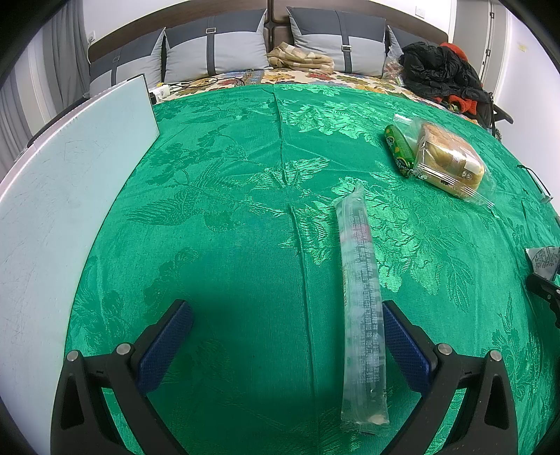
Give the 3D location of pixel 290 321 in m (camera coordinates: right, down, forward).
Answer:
(0.004, 0.043, 0.109)

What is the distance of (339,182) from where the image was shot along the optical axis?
0.574ft

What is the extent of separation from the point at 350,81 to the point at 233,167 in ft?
2.98

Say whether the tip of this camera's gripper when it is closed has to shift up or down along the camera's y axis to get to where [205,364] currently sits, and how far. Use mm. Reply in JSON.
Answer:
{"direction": "down", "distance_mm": 30}

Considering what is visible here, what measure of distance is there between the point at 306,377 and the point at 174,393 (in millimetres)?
71

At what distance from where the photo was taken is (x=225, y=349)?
0.10m

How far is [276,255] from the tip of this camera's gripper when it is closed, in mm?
26

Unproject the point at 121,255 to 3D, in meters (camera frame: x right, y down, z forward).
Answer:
(-0.124, 0.012, 0.131)

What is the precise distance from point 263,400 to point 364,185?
0.573 feet

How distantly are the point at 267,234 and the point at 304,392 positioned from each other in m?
0.10

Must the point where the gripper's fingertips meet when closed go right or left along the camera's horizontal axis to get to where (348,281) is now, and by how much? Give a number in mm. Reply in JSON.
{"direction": "right", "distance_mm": 36}

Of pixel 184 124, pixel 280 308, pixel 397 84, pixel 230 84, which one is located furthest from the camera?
pixel 397 84

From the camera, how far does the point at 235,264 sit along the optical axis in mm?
129

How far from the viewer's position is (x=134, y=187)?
0.18 meters

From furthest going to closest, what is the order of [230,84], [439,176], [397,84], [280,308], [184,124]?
[397,84] > [230,84] > [184,124] > [439,176] > [280,308]

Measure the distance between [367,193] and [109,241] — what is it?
0.22 m

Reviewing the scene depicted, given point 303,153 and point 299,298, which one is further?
point 303,153

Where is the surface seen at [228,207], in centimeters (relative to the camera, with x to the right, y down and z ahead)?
(-4.1, -2.5, 15.8)

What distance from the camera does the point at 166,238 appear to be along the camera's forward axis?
0.462 ft

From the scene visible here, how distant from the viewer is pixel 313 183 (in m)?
0.17

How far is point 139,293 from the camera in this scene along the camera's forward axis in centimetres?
11.5

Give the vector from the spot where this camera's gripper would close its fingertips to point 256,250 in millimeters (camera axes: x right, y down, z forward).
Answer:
(-16, -29, 5)

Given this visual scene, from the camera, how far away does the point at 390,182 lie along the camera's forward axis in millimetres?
179

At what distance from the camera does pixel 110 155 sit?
15.2 centimetres

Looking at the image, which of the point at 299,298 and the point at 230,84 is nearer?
the point at 299,298

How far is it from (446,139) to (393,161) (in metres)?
0.07
